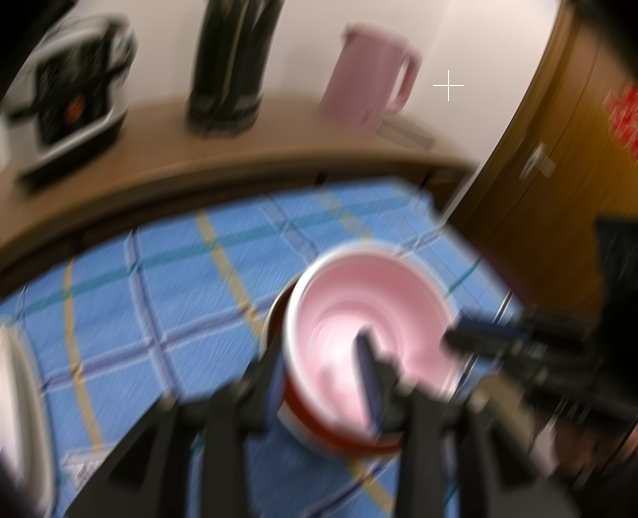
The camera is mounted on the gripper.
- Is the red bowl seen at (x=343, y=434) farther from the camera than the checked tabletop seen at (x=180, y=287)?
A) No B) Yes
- A
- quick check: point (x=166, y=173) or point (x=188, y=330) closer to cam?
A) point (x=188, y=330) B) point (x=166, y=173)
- A
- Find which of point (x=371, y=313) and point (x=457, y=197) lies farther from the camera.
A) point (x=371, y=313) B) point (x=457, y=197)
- B
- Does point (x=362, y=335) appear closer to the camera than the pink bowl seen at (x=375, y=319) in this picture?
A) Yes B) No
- A
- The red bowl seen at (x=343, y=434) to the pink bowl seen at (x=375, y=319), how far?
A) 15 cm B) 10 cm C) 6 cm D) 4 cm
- B
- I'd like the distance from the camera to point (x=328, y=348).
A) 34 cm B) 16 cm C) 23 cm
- B
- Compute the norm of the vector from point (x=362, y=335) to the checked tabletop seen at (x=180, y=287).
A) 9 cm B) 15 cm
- B
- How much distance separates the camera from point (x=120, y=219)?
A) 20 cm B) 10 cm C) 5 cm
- A
